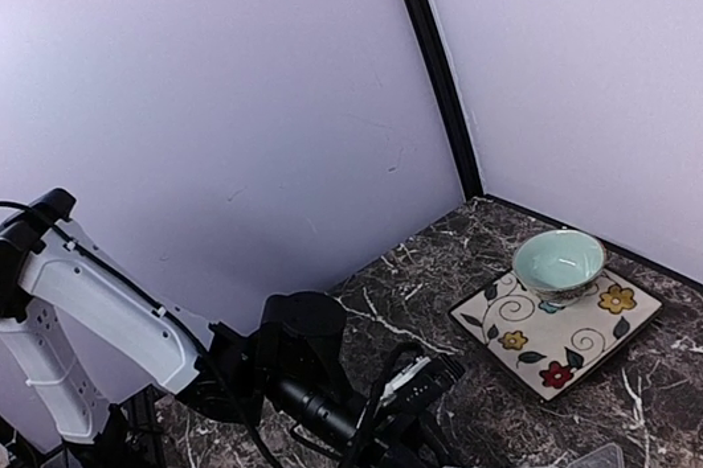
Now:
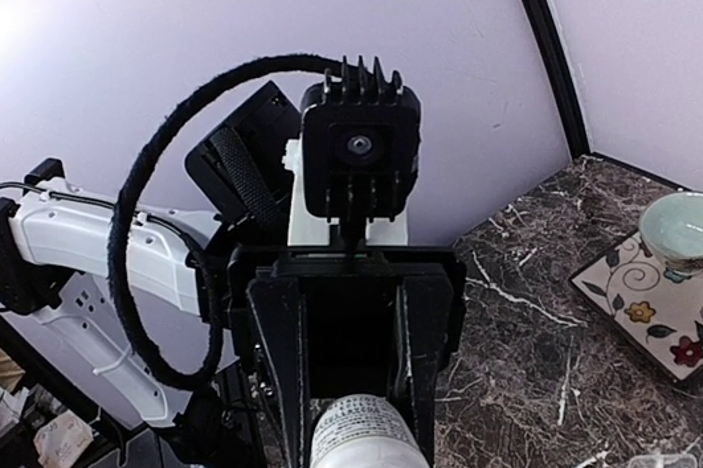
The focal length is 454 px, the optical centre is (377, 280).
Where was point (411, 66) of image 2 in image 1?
[311, 113]
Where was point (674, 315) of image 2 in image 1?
[546, 342]
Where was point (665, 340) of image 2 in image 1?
[535, 365]
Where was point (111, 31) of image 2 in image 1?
[40, 67]
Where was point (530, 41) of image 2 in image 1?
[427, 90]
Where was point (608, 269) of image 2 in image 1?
[486, 301]
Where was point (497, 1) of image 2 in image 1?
[397, 53]
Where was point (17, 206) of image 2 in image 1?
moved
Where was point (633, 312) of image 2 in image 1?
[506, 341]
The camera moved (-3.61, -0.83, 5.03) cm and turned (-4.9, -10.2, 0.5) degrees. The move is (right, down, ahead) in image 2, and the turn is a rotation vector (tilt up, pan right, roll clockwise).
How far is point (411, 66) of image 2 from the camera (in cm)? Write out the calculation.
Same point in image 1: (311, 113)
Lens distortion: too large to triangulate
Estimated depth ~ 62.9 cm
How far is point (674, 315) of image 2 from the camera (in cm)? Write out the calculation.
Same point in image 1: (546, 342)
Lens distortion: too large to triangulate
Estimated depth ~ 42.6 cm
